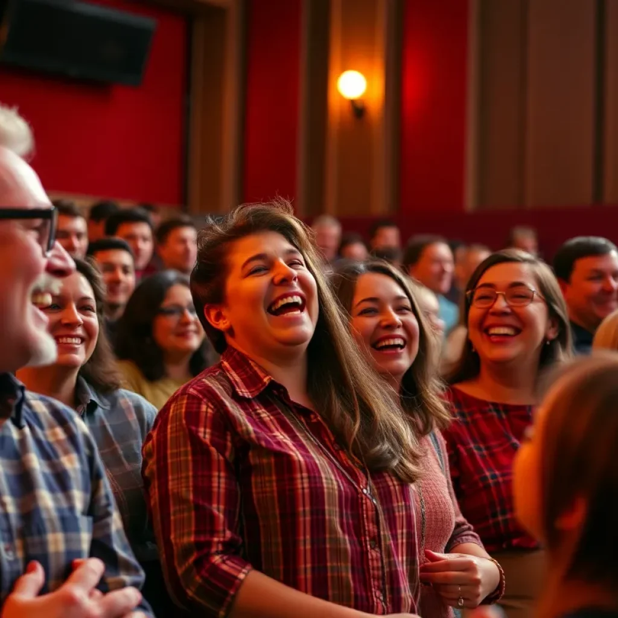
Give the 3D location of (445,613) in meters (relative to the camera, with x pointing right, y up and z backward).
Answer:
(0.28, -0.63, -1.97)

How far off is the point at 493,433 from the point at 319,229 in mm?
3973

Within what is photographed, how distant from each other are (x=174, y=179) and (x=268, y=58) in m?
1.40

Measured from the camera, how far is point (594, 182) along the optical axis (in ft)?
21.8

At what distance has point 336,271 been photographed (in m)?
2.44

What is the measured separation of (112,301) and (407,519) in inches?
94.9

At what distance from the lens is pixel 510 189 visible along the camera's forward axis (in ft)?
23.1

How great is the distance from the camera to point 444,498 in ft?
6.60

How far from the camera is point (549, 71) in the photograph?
22.2 ft

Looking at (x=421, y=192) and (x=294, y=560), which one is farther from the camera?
(x=421, y=192)

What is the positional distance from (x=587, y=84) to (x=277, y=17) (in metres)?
2.96

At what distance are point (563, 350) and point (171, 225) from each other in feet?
8.86

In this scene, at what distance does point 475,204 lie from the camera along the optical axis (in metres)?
7.21

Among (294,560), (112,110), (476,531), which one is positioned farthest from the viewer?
(112,110)

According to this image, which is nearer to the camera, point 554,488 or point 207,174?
point 554,488

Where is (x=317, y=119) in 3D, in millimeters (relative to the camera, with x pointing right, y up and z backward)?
(75, 1618, -8117)

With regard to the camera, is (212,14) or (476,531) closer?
(476,531)

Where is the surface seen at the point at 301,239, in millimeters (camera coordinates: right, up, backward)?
(-16, 146, -2004)

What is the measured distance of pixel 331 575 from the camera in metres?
1.64

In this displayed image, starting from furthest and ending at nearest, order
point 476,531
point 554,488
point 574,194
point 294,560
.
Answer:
point 574,194
point 476,531
point 294,560
point 554,488

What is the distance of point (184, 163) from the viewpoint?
8.84m

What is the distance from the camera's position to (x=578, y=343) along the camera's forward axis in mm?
3340

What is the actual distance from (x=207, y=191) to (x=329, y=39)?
1782 mm
